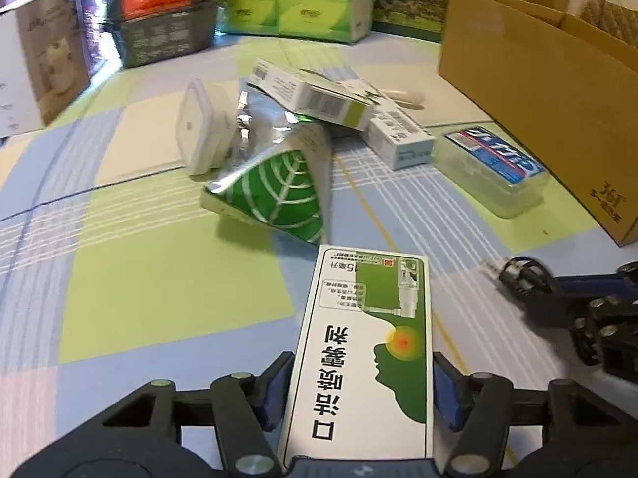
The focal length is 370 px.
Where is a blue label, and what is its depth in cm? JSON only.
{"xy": [492, 150], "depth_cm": 26.1}
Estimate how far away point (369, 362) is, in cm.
13.6
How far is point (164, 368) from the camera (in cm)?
16.3
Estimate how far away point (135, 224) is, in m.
0.227
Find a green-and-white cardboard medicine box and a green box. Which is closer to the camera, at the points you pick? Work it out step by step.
Green-and-white cardboard medicine box: at (360, 393), depth ≈ 12.7 cm
Green box: at (248, 13), depth ≈ 48.6 cm
Compare the depths: 12.7 < 48.6
Closer to the camera: green-and-white cardboard medicine box
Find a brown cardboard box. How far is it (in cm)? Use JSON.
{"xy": [629, 137], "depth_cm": 20.9}
